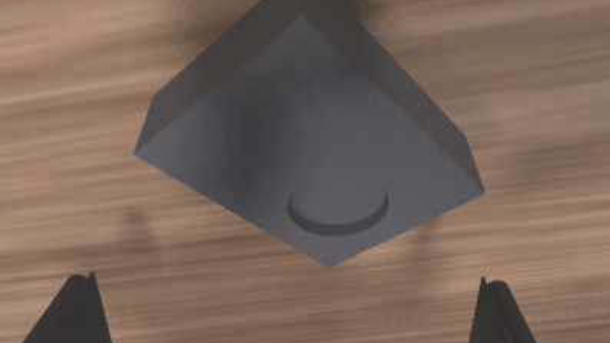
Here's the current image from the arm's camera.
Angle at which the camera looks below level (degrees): 42 deg
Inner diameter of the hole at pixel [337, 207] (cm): 2.4 cm
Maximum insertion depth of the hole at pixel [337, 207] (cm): 0.4 cm
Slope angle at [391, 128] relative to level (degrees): 0 deg
